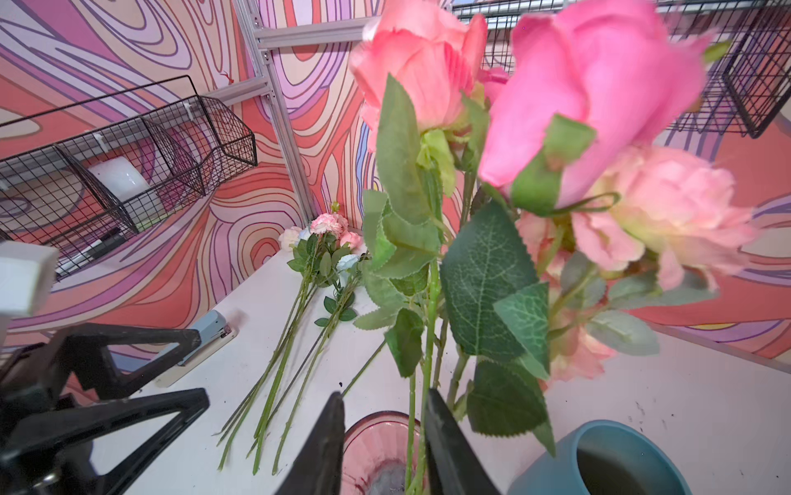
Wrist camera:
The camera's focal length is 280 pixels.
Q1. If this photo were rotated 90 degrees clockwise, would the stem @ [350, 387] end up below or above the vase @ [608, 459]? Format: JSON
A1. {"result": "above"}

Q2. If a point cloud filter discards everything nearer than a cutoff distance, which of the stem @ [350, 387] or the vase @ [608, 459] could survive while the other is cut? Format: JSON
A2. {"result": "the stem"}

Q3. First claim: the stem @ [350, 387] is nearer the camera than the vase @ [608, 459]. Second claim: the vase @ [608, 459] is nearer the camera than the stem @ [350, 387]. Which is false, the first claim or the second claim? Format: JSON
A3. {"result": "the first claim"}

